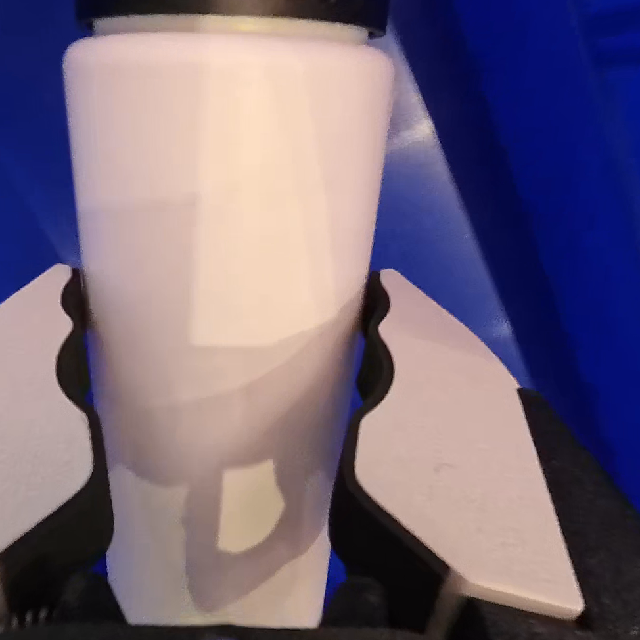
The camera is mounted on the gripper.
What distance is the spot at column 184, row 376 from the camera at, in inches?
Maybe 4.2in.
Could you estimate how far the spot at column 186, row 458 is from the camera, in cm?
It's about 11.5cm away.
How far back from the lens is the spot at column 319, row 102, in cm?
About 8.9cm.
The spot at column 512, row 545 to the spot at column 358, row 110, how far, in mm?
Looks like 71mm.
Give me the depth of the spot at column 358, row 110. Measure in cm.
9.5cm, roughly.
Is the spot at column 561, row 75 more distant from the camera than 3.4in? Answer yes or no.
yes
